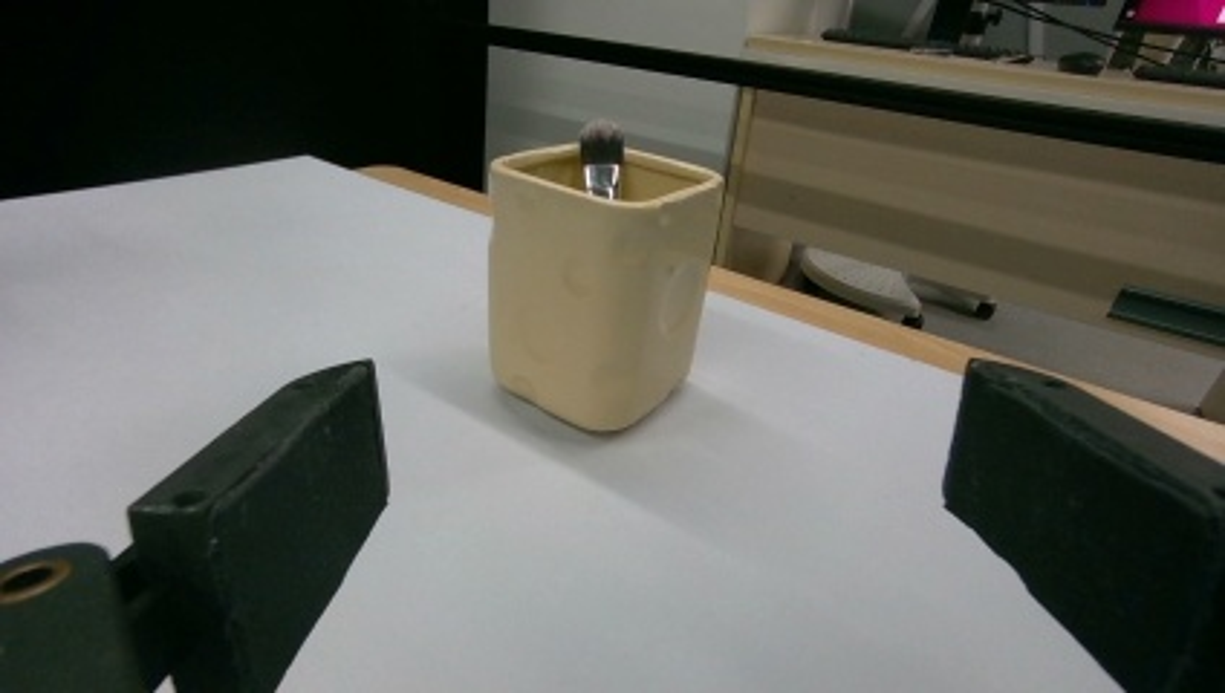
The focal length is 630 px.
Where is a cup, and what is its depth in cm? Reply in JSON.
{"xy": [599, 290], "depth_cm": 24.0}
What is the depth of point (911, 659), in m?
0.195
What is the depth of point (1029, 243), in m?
1.195
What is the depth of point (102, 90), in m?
0.895
